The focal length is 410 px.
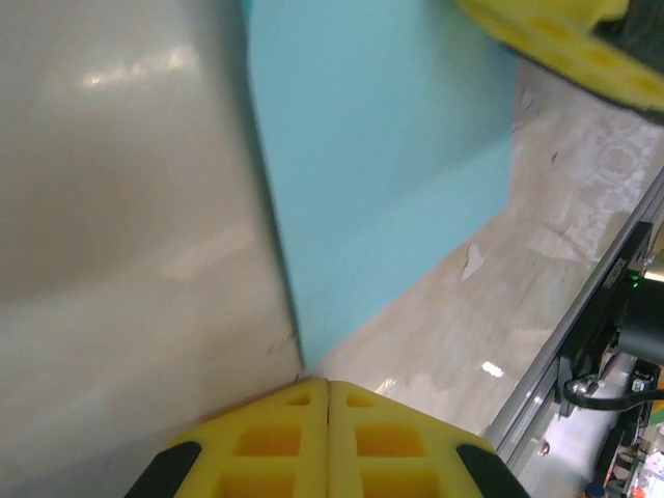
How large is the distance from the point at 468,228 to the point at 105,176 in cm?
10.5

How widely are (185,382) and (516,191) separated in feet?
0.427

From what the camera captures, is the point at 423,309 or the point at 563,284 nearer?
the point at 423,309

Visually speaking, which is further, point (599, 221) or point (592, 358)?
point (592, 358)

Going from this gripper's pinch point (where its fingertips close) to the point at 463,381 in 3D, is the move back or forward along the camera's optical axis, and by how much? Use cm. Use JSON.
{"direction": "forward", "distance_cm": 6.2}

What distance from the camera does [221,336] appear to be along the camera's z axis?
0.071 metres

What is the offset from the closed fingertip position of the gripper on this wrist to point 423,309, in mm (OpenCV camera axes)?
(28, -18, 26)

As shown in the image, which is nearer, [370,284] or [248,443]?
[248,443]

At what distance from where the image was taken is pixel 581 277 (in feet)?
0.836

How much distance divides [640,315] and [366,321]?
0.293 meters

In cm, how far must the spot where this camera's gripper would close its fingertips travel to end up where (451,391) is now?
7.5

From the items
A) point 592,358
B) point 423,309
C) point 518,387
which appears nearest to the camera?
point 423,309

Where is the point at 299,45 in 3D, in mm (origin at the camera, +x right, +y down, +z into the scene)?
(-4, -34, 67)

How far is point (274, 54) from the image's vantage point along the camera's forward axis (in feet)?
0.211

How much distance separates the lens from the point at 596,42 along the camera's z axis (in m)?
0.069

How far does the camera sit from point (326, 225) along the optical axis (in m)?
0.082

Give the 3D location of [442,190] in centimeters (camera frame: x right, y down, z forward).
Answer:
(3.2, -1.7, 11.1)

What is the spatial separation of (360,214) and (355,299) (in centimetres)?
2.0

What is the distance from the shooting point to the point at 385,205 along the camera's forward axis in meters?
0.095

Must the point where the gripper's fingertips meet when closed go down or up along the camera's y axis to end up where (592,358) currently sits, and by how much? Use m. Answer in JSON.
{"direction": "down", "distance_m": 0.040}

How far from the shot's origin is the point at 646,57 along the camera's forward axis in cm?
6.6

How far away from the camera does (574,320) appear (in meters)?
0.271

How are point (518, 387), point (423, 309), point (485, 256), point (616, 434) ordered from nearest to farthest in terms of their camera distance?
point (423, 309)
point (485, 256)
point (518, 387)
point (616, 434)

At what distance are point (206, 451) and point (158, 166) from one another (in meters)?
0.043

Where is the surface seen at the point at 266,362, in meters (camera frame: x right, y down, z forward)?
(-0.012, 0.022, 0.080)

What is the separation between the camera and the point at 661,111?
87 mm

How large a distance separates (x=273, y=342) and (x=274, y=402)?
0.011 meters
